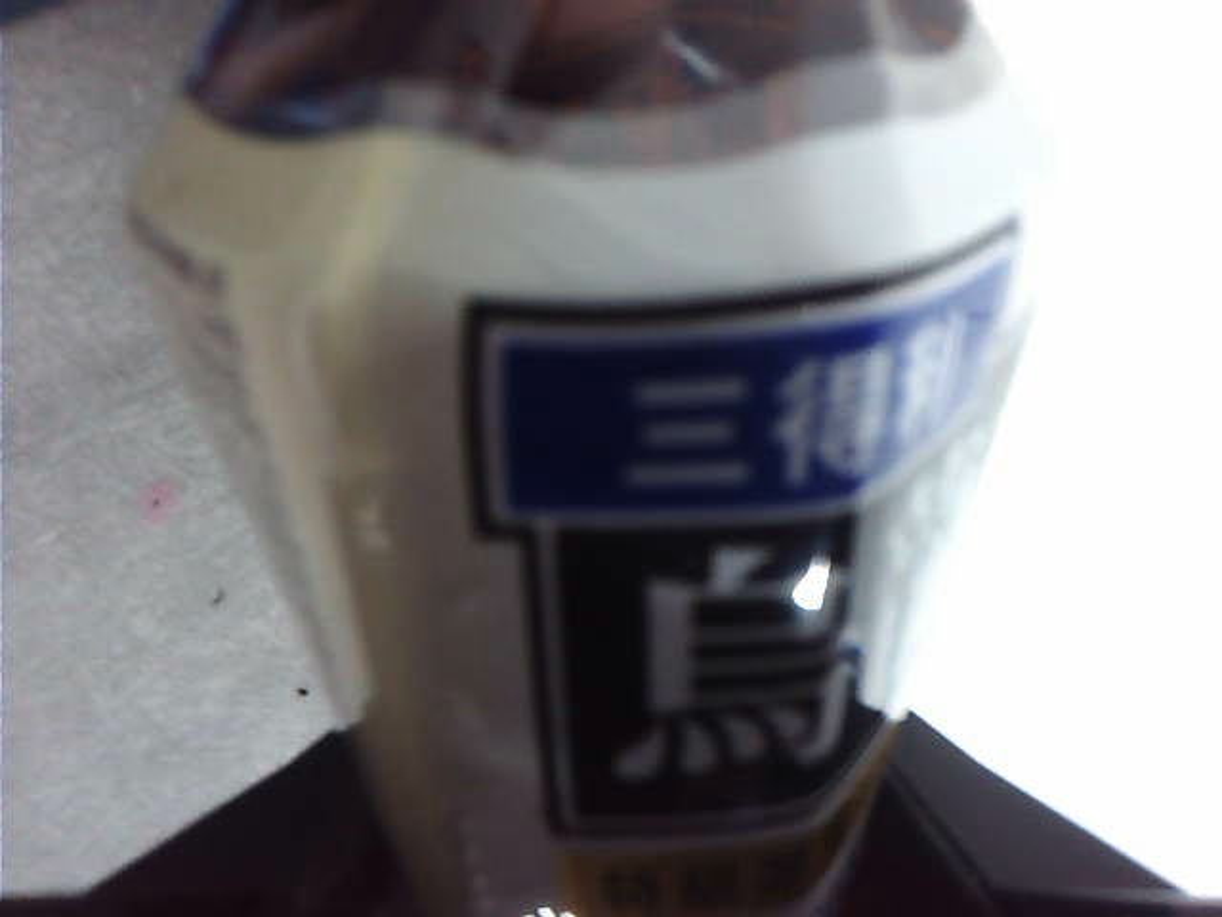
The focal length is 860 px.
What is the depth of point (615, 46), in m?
0.16
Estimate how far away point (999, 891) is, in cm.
6.6
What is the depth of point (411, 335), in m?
0.07
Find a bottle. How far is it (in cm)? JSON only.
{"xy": [600, 323], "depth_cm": 6.1}
